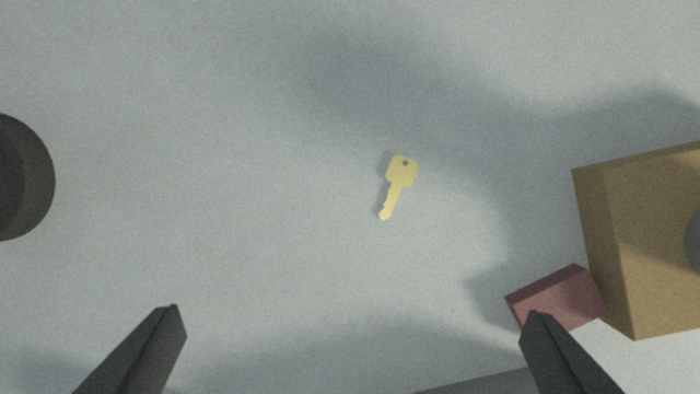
Is the box seen at (642,239) more in the foreground than the spot at (179,113)? -> Yes
Now find how far the box seen at (642,239) is from the key seen at (397,181). Use a full sentence. -> The key seen at (397,181) and the box seen at (642,239) are 14.4 cm apart.
What distance is the spot at (203,309) from the camera at? Use a full sentence. -> By my estimate, the spot at (203,309) is 26.1 cm from the camera.
How far does the camera sit from the key seen at (397,181)? Use a full sentence. -> The estimated depth of the key seen at (397,181) from the camera is 24.5 cm.
Where along the depth axis is the block seen at (560,298), counting from the camera? Use a full sentence. -> Seen from the camera, the block seen at (560,298) lies at a depth of 23.5 cm.
Where along the depth axis is the spot at (179,386), counting from the camera? Use a full sentence. -> The distance between the camera and the spot at (179,386) comes out to 26.7 cm.
Estimate the camera's range to the spot at (533,243). Use a full sentence. -> Seen from the camera, the spot at (533,243) lies at a depth of 24.9 cm.
Say the depth of the spot at (311,370). Use a full sentence. -> The estimated depth of the spot at (311,370) from the camera is 26.2 cm.
